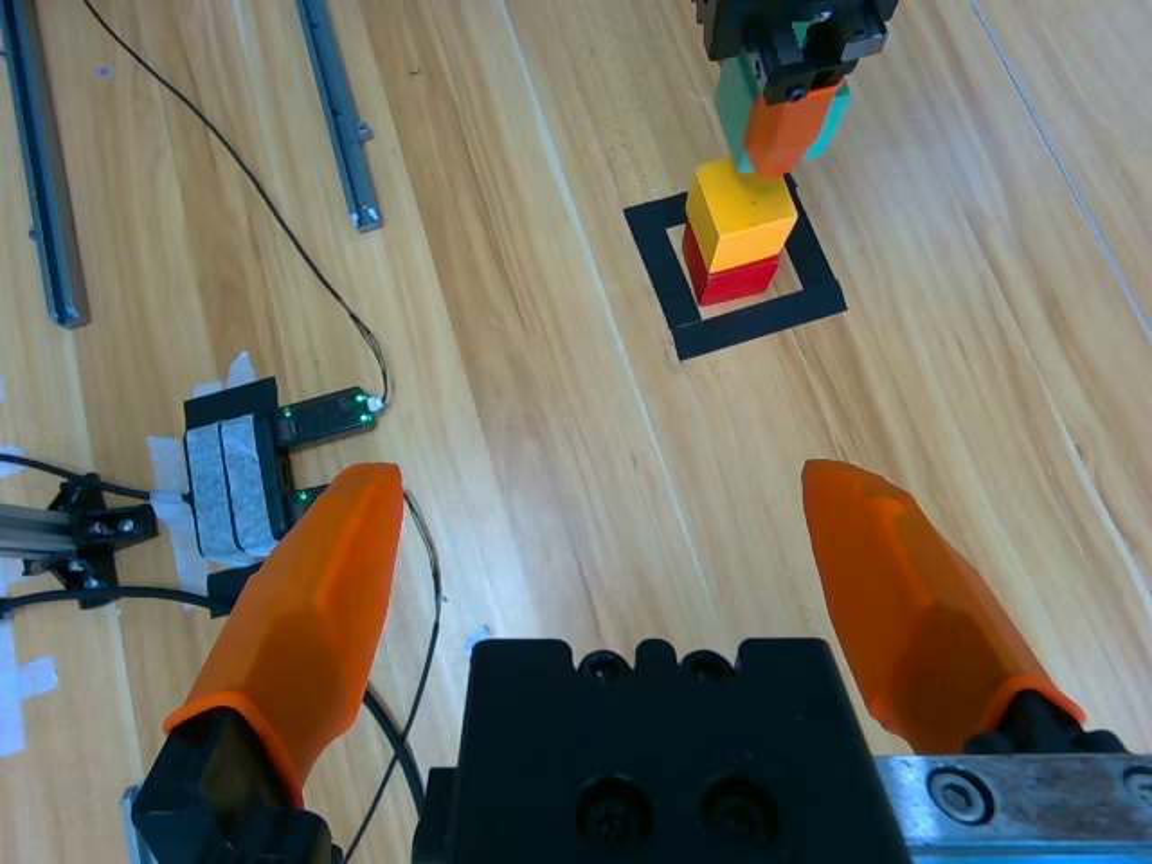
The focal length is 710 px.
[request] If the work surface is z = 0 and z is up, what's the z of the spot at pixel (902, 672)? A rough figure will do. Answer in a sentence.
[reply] Relative to the work surface, the height of the spot at pixel (902, 672) is 27 cm.
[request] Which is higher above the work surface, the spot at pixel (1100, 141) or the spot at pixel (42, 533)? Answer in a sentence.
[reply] The one that's higher is the spot at pixel (42, 533).
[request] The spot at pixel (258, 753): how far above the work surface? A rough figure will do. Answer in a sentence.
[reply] Relative to the work surface, the height of the spot at pixel (258, 753) is 30 cm.
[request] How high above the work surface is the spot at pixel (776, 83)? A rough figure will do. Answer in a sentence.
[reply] Measured up from the work surface, the spot at pixel (776, 83) is at 18 cm.
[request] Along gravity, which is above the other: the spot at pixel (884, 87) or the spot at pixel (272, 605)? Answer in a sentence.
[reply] The one that's higher is the spot at pixel (272, 605).
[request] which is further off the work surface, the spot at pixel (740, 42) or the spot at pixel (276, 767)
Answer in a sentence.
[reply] The one that's higher is the spot at pixel (276, 767).
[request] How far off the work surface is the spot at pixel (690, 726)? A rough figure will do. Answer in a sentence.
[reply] The spot at pixel (690, 726) is 31 cm above the work surface.
